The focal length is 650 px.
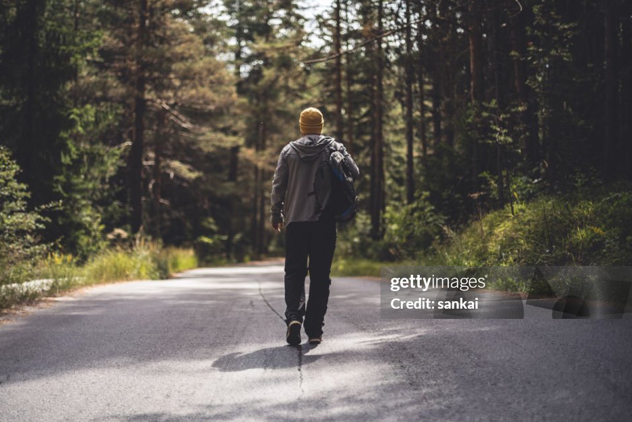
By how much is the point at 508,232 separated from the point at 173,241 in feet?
105

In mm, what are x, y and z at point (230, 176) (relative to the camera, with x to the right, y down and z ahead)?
(-6530, -2678, 49861)

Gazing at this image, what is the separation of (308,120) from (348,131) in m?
26.3

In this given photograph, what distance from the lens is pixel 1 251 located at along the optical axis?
10.6m

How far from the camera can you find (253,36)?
50224mm

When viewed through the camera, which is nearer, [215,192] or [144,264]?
[144,264]

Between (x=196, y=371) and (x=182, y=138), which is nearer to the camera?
(x=196, y=371)

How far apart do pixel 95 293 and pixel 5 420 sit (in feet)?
27.0

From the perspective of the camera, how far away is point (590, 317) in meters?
6.43

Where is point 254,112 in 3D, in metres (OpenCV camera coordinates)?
(-4.13, -6.59, 43.74)

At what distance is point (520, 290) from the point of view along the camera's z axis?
9.52m

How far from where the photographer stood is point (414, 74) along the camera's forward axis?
90.9ft

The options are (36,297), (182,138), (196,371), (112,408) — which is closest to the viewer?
(112,408)

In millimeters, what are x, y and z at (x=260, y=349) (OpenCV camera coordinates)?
(-524, 1315, 6157)

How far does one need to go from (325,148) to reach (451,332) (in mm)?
2170

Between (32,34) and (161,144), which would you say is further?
(161,144)

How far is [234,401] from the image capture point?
4527mm

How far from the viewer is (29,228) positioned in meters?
15.0

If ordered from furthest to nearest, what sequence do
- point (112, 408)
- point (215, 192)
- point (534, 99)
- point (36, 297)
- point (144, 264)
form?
point (215, 192), point (144, 264), point (534, 99), point (36, 297), point (112, 408)

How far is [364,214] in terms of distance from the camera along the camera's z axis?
41485 mm

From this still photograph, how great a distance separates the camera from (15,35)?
60.4 ft

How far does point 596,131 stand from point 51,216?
48.6 feet

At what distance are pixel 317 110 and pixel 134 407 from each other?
3.42 m
